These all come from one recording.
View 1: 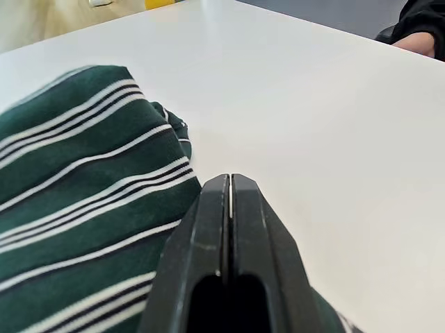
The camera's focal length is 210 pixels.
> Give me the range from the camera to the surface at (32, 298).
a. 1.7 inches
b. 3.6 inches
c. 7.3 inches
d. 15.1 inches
b. 3.6 inches
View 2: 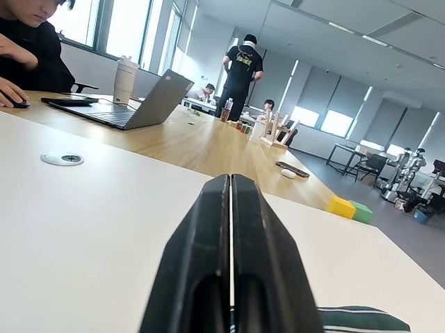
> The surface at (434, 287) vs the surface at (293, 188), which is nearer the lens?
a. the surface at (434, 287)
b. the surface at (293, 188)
a. the surface at (434, 287)
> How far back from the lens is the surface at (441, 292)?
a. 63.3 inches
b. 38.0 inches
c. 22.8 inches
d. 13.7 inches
d. 13.7 inches
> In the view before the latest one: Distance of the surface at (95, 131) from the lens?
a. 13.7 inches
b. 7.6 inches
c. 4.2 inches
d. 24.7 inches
c. 4.2 inches
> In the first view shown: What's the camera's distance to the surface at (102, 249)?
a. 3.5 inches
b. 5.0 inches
a. 3.5 inches
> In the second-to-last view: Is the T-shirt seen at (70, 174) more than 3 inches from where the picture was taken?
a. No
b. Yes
b. Yes
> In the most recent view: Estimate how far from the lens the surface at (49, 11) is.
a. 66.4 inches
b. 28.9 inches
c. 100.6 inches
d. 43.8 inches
b. 28.9 inches
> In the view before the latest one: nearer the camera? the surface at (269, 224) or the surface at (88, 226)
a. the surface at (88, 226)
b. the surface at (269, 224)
b. the surface at (269, 224)
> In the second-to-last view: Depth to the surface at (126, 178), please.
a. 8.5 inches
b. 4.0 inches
b. 4.0 inches
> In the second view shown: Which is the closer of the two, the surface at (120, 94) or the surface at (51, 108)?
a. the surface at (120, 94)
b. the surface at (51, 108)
b. the surface at (51, 108)
